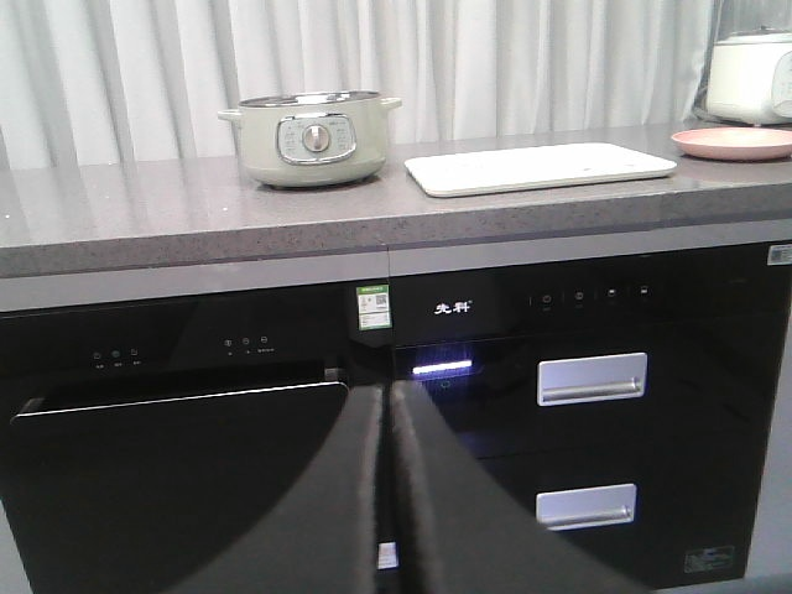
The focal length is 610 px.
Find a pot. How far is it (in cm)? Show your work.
Pixel: (309, 139)
Edges: (240, 145), (386, 133)
Size in the image = sqrt((386 - 240)^2 + (145 - 133)^2) = 146 px
Actual size ≈ 23.4 cm
Distance = focal length * actual size / size in the image = 610 * 23.4 / 146 = 97.8 cm
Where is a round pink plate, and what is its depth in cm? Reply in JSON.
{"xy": [719, 136], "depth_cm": 107.1}
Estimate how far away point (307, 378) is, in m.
0.86
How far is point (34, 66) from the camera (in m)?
1.31
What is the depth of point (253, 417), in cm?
87.4
